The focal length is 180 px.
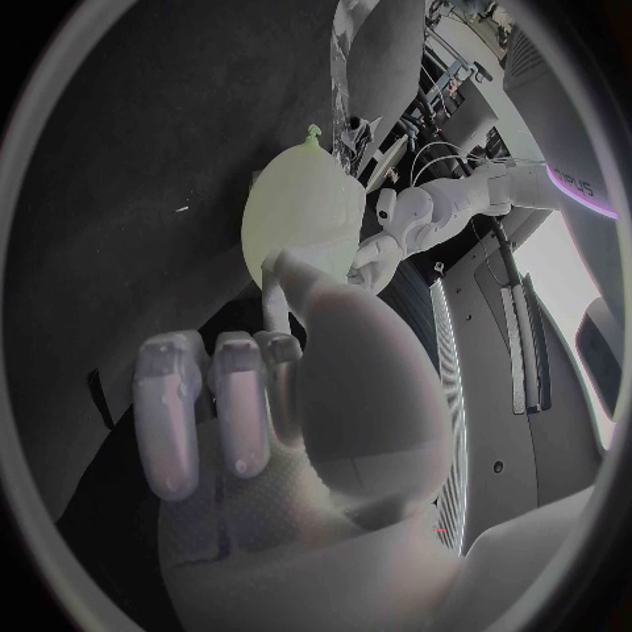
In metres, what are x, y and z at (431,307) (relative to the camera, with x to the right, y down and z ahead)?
(1.635, -0.093, 2.097)

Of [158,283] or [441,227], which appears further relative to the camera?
[441,227]

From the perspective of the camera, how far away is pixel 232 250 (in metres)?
0.261

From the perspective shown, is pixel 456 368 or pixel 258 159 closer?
pixel 258 159

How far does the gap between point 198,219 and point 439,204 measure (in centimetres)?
40.1

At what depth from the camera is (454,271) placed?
2117 mm

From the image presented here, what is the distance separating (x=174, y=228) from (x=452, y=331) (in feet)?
7.740

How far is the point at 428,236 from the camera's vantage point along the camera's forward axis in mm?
274

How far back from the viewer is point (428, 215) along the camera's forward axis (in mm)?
259

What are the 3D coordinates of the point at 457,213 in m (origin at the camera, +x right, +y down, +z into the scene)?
(0.288, -0.161, 0.257)

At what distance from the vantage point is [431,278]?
242.7cm

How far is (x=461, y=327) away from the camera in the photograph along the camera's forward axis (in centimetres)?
158.2

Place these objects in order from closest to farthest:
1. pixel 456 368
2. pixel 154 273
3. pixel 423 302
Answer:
1. pixel 154 273
2. pixel 456 368
3. pixel 423 302

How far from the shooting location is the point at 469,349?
1.366m

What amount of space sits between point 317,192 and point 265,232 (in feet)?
0.221

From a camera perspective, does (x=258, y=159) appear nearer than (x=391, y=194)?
Yes

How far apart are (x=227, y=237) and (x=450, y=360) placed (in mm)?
2086

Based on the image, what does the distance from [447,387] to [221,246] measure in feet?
6.372

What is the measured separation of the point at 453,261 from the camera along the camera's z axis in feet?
7.200

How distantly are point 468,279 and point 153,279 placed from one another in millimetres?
2832

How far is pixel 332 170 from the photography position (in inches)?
6.56

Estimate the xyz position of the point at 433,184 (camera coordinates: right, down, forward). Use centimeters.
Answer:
(25.7, -21.9, 28.0)

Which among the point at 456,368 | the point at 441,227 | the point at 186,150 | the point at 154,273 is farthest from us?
the point at 456,368
